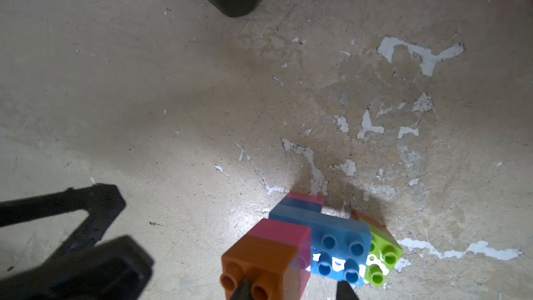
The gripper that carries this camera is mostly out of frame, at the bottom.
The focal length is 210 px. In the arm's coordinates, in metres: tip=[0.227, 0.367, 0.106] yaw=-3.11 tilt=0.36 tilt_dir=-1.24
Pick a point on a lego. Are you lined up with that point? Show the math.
Lego: pixel (260, 259)
Spot straight below the gripper: (293, 294)
Gap right in the image ≈ -0.015 m
Gap up in the image ≈ 0.014 m
Image right, in the arm's axes = (cos(yaw), sin(yaw)) = (cos(-3.11), sin(-3.11)) = (-1.000, -0.032)
Image up, in the arm's axes = (-sin(yaw), cos(yaw)) = (0.032, -1.000)
Move = gap right × image right + gap up × image up = -0.015 × (-1.000, -0.032) + 0.014 × (0.032, -1.000) = (0.015, -0.014) m
New position = tip + move = (0.227, 0.367) + (0.015, -0.014) = (0.242, 0.353) m
Length of the move = √(0.015² + (-0.014)²) = 0.021 m
Lined up (within 0.02 m)? 0.021 ≥ 0.02, so no
